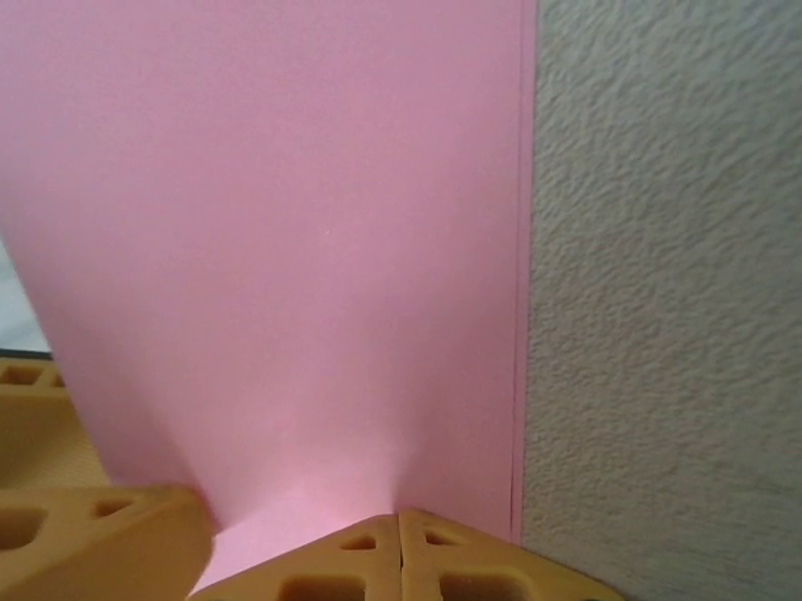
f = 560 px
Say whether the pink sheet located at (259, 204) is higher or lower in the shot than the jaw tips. Higher.
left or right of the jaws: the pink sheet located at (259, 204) Left.
